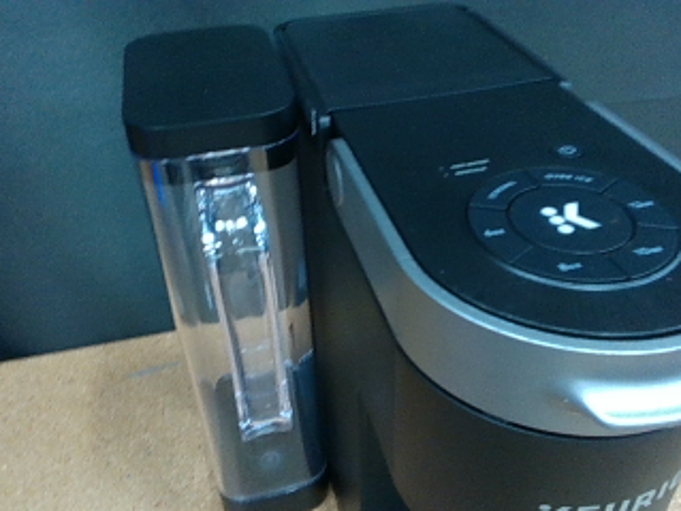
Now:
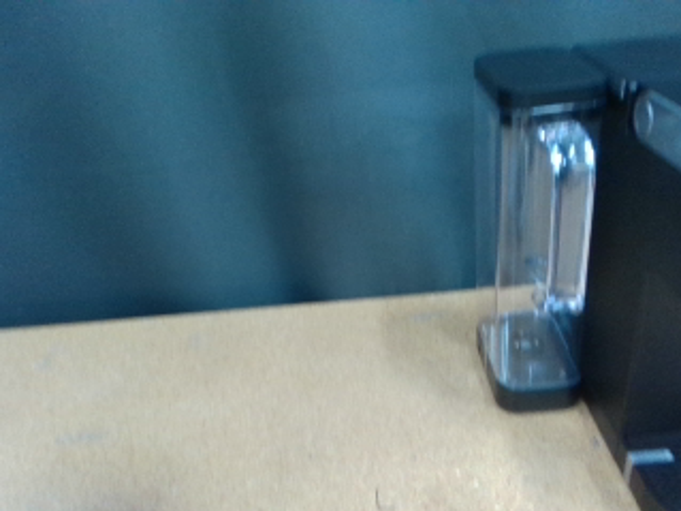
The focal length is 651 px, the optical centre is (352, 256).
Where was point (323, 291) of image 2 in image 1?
[17, 345]
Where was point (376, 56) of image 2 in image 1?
[20, 29]
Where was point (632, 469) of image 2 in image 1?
out of view
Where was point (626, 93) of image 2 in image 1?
[317, 128]
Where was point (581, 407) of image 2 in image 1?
[329, 501]
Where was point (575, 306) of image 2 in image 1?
[284, 425]
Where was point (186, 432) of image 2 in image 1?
out of view
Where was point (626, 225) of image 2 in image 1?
[338, 318]
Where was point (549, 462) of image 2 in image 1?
out of view
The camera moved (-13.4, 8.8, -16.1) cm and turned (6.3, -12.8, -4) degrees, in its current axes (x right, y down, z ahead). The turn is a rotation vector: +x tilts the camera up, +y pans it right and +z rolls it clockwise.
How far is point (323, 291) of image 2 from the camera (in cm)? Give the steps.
Same point in image 1: (17, 345)
Lens distortion: small
Without the rotation = (17, 345) rotated by (-6.3, 12.8, 4) degrees = (173, 391)
Disparity in x = 173 − 323 = -150 px
Pixels from centre = 173 − 352 = -179 px
Depth = (focal length × move right − pixels from centre × move ahead) / disparity = (651 × (-13.4) − (-179) × (-16.1)) / (-150) = (-8723.4 − 2881.9) / (-150) = -11605.3 / (-150) = 77.4 cm
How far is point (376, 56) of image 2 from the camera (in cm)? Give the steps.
Same point in image 1: (20, 29)
Lens distortion: small
Without the rotation = (20, 29) rotated by (-6.3, 12.8, 4) degrees = (206, 106)
Disparity in x = 206 − 376 = -170 px
Pixels from centre = 206 − 352 = -146 px
Depth = (focal length × move right − pixels from centre × move ahead) / disparity = (651 × (-13.4) − (-146) × (-16.1)) / (-170) = (-8723.4 − 2350.6) / (-170) = -11074 / (-170) = 65.1 cm
